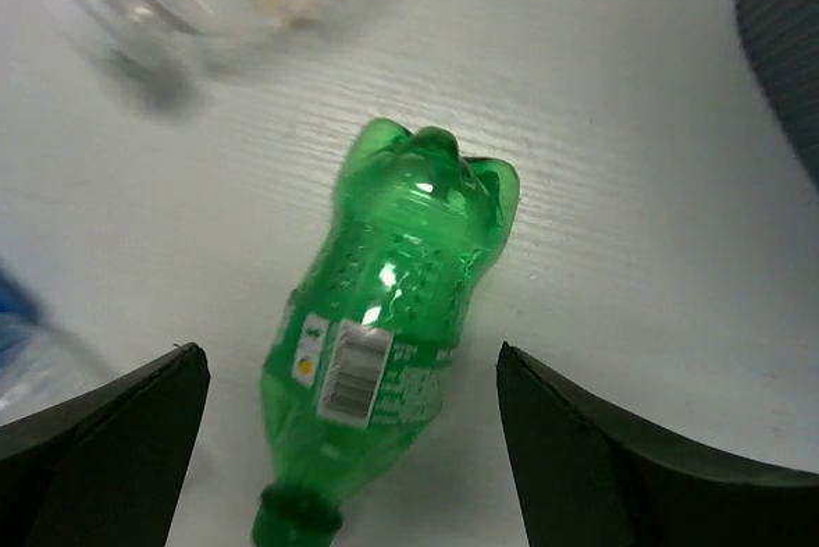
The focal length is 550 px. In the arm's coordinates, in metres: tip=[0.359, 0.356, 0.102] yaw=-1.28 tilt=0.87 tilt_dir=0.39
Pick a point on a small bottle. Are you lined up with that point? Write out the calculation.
Small bottle: at (156, 20)
Spot straight below the gripper: (360, 353)
Gap right in the picture ≈ -0.094 m
Gap up in the picture ≈ 0.130 m
Picture right, in the arm's axes = (cos(yaw), sin(yaw)) = (cos(-1.28), sin(-1.28)) = (0.287, -0.958)
Picture up, in the arm's axes = (-sin(yaw), cos(yaw)) = (0.958, 0.287)
Move = gap right · picture right + gap up · picture up = -0.094 · (0.287, -0.958) + 0.130 · (0.958, 0.287) = (0.098, 0.127) m
Goal = tip + move = (0.359, 0.356) + (0.098, 0.127) = (0.457, 0.483) m
Length of the move = √(0.098² + 0.127²) = 0.160 m
Lined up (within 0.02 m)? 0.160 ≥ 0.02, so no
